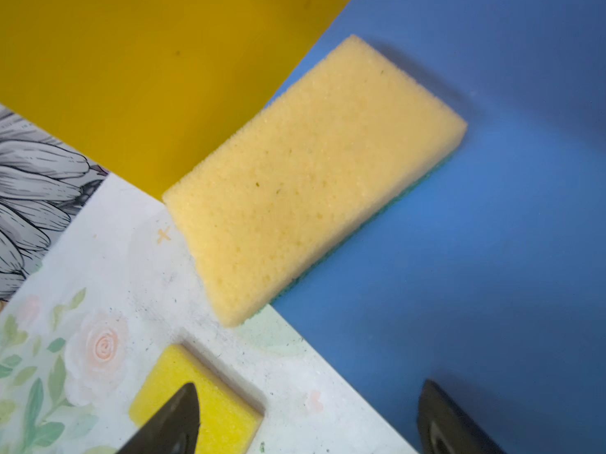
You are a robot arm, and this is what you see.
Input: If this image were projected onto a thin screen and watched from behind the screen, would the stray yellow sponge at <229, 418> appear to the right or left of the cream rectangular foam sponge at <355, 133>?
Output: right
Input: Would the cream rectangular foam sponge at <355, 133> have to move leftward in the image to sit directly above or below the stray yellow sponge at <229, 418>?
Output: yes
